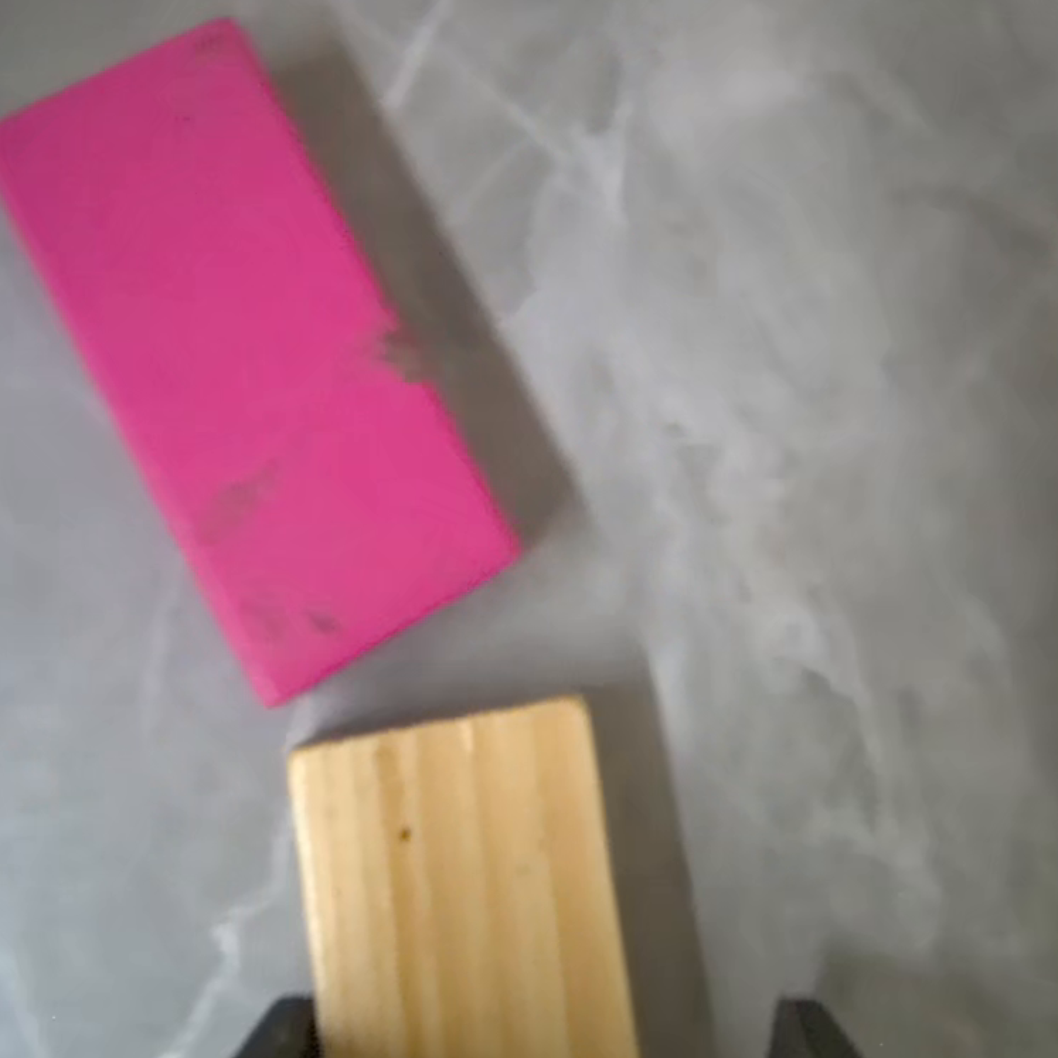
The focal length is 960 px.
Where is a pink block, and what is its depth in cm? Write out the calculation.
Position in the image: (289, 432)
Opposite edges: (96, 76), (394, 633)
Size in the image = sqrt((394 - 96)^2 + (633 - 76)^2) = 632 px
Physical size: about 5.9 cm
Depth = focal length * physical size / size in the image = 960 * 5.9 / 632 = 9.0 cm
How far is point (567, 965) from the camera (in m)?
0.089
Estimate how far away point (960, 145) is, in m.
0.122
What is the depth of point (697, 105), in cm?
11.8
